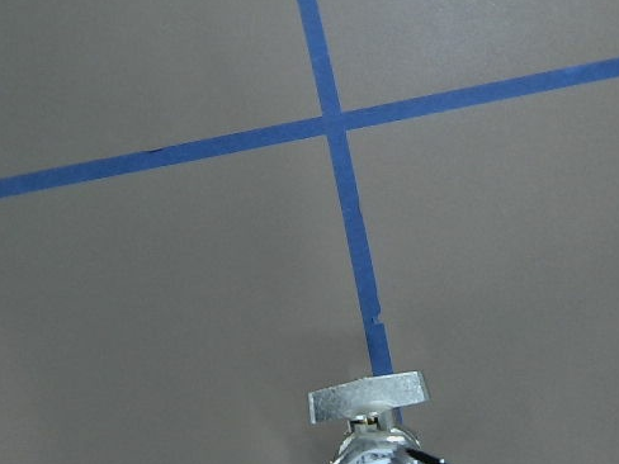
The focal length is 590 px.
what's the gap in depth from the spot at pixel column 386, row 426 to the spot at pixel column 534, row 91
A) 181 mm B) 66 mm C) 109 mm D) 40 mm
=> B) 66 mm
From the camera, how far is the spot at pixel column 440, row 53?
A) 493 mm B) 301 mm
=> B) 301 mm
So how far away from us is the spot at pixel column 486, row 66 in this picture?
A) 298 mm B) 89 mm C) 48 mm D) 163 mm
=> A) 298 mm
How far are the spot at pixel column 140, row 43 and the spot at pixel column 486, row 66 from each other?
A) 180 mm B) 680 mm C) 350 mm D) 93 mm
=> A) 180 mm
In this picture, how far from the camera is the spot at pixel column 90, row 62?
A) 651 mm B) 317 mm C) 454 mm D) 221 mm
=> B) 317 mm
Give me the range from the camera to the spot at pixel column 287, row 339.
A) 963 mm B) 287 mm C) 526 mm D) 1765 mm
=> B) 287 mm
Looking at this photo, what's the depth of the spot at pixel column 140, row 43?
A) 316 mm B) 213 mm
=> A) 316 mm
